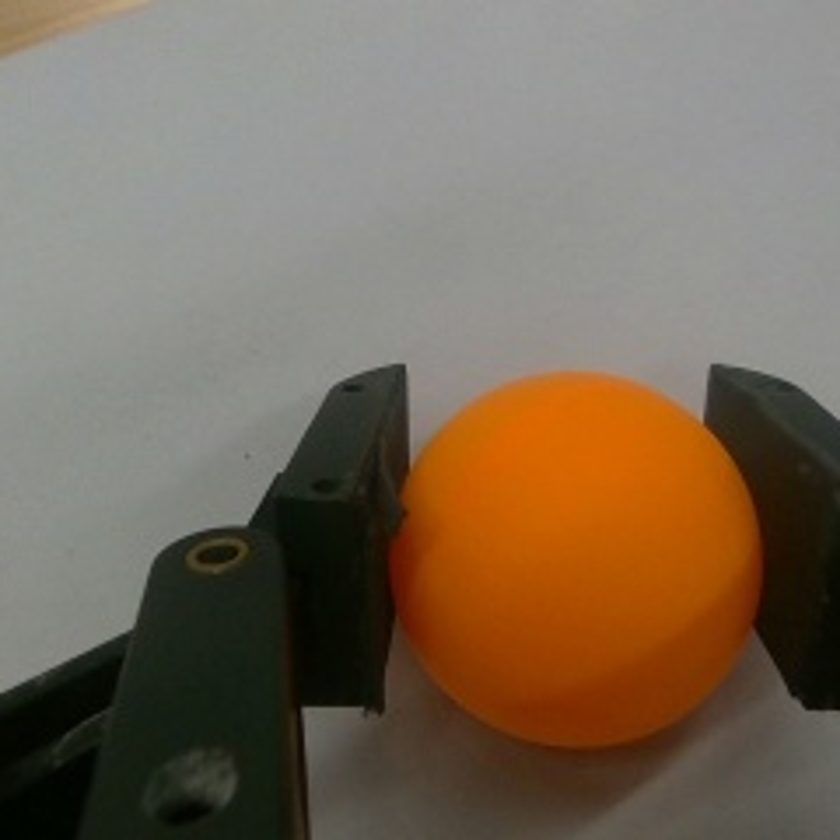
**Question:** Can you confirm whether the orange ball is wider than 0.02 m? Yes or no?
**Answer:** Yes.

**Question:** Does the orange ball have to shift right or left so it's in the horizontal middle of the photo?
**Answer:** Left.

